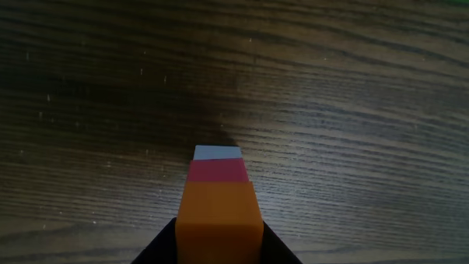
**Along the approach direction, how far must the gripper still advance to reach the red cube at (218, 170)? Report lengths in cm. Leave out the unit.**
2.6

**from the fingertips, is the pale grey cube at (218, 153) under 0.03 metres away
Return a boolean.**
False

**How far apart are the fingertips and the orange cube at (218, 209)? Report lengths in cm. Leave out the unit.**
1.8

